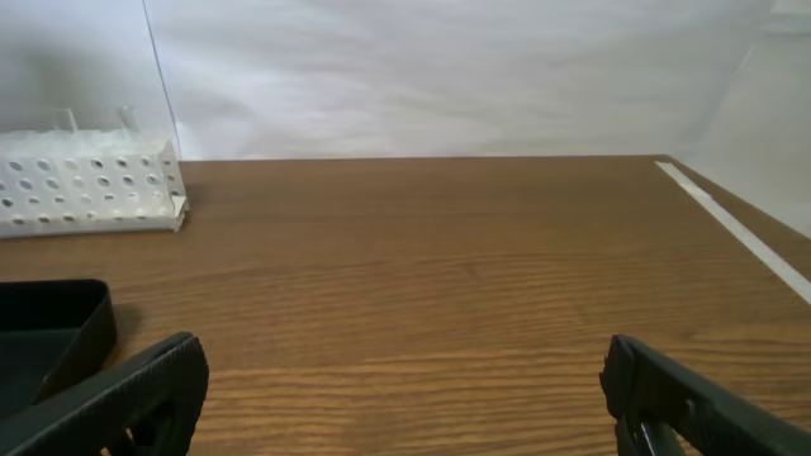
[request] The black tray at (57, 323), relative to the gripper: left side or right side?
[reply] Left
[request] Distance of the black tray at (57, 323) from the lens?
[reply] 31.6 centimetres
